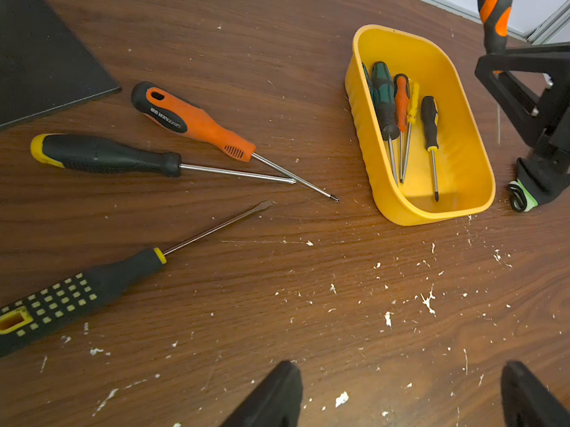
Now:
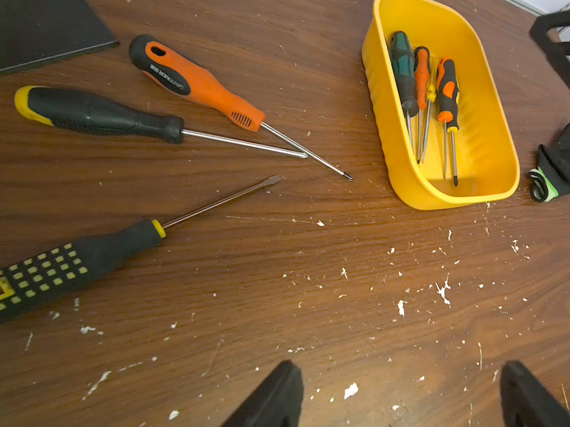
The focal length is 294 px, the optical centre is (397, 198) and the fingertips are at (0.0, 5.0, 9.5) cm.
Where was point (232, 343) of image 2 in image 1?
[229, 359]
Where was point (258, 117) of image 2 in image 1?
[249, 149]
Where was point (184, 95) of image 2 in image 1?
[181, 133]
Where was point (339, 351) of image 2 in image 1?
[330, 362]
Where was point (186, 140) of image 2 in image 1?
[184, 173]
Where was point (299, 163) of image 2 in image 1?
[288, 189]
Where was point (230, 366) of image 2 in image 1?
[228, 380]
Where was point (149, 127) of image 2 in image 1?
[150, 164]
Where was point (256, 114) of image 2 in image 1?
[248, 146]
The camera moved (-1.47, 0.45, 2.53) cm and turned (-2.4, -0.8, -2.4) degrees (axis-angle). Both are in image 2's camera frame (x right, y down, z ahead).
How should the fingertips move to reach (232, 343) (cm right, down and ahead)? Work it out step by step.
Match in image 1: (229, 359)
Lens distortion: small
With the camera's turn undone = (229, 359) rotated by (2.4, 0.8, 2.4) degrees = (232, 335)
Shift in y = 335 − 343 = -8 px, too small to triangulate
Estimated depth ≈ 22.2 cm
Right of the camera ≈ -12.5 cm
Down from the camera ≈ 10.2 cm
Offset = (right, down, depth) − fingertips = (-12.5, 10.2, 22.2) − (0.0, 5.0, 9.5) = (-12.5, 5.2, 12.7) cm
Is that point where the fingertips would close? no
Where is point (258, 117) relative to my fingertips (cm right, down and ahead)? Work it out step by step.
Match in image 1: (249, 149)
Lens distortion: small, but non-square pixels can throw off triangulation
Estimated depth ≈ 26.4 cm
Right of the camera ≈ -12.6 cm
Down from the camera ≈ -6.8 cm
Offset = (right, down, depth) − fingertips = (-12.6, -6.8, 26.4) − (0.0, 5.0, 9.5) = (-12.6, -11.8, 16.9) cm
Is that point where the fingertips would close? no
